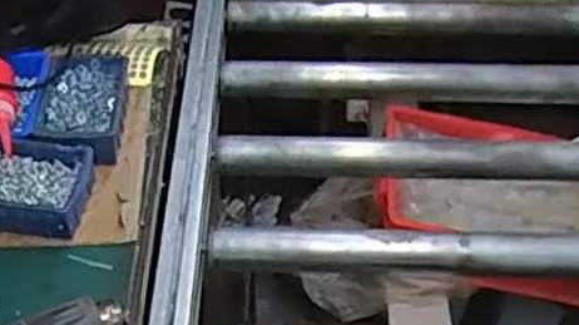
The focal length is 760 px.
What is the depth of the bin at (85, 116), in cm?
88.7
